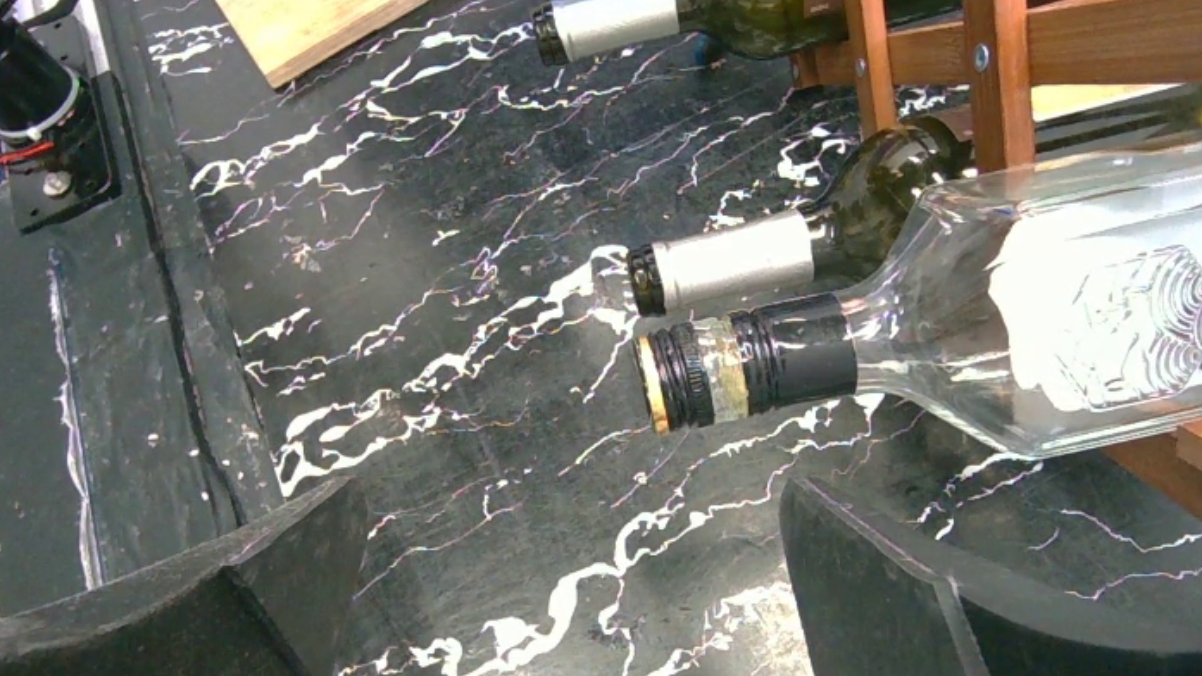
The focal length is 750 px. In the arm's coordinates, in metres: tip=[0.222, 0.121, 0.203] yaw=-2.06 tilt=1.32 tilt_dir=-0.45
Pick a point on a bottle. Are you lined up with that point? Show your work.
Bottle: pixel (1040, 318)
Spot straight below the gripper: (643, 629)
Error right in the image ≈ 0.107 m
Error up in the image ≈ 0.042 m
Image right, in the arm's axes = (cos(yaw), sin(yaw)) = (cos(-2.06), sin(-2.06)) = (-0.470, -0.883)
Image up, in the arm's axes = (-sin(yaw), cos(yaw)) = (0.883, -0.470)
Move = error right * image right + error up * image up = 0.107 * (-0.470, -0.883) + 0.042 * (0.883, -0.470) = (-0.013, -0.114) m
Target = tip + move = (0.222, 0.121) + (-0.013, -0.114) = (0.209, 0.007) m
Length of the move = sqrt((-0.013)^2 + (-0.114)^2) = 0.115 m
Lined up (within 0.02 m)? 0.115 >= 0.02, so no
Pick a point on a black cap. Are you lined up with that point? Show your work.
Black cap: pixel (542, 21)
Spot straight below the gripper: (643, 629)
Error right in the image ≈ -0.029 m
Error up in the image ≈ 0.268 m
Image right, in the arm's axes = (cos(yaw), sin(yaw)) = (cos(-2.06), sin(-2.06)) = (-0.470, -0.883)
Image up, in the arm's axes = (-sin(yaw), cos(yaw)) = (0.883, -0.470)
Move = error right * image right + error up * image up = -0.029 * (-0.470, -0.883) + 0.268 * (0.883, -0.470) = (0.250, -0.100) m
Target = tip + move = (0.222, 0.121) + (0.250, -0.100) = (0.472, 0.021) m
Length of the move = sqrt(0.250^2 + (-0.100)^2) = 0.269 m
Lined up (within 0.02 m)? 0.269 >= 0.02, so no
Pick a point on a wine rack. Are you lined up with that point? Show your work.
Wine rack: pixel (1158, 26)
Spot straight below the gripper: (643, 629)
Error right in the image ≈ 0.134 m
Error up in the image ≈ 0.097 m
Image right, in the arm's axes = (cos(yaw), sin(yaw)) = (cos(-2.06), sin(-2.06)) = (-0.470, -0.883)
Image up, in the arm's axes = (-sin(yaw), cos(yaw)) = (0.883, -0.470)
Move = error right * image right + error up * image up = 0.134 * (-0.470, -0.883) + 0.097 * (0.883, -0.470) = (0.023, -0.164) m
Target = tip + move = (0.222, 0.121) + (0.023, -0.164) = (0.245, -0.043) m
Length of the move = sqrt(0.023^2 + (-0.164)^2) = 0.166 m
Lined up (within 0.02 m)? 0.166 >= 0.02, so no
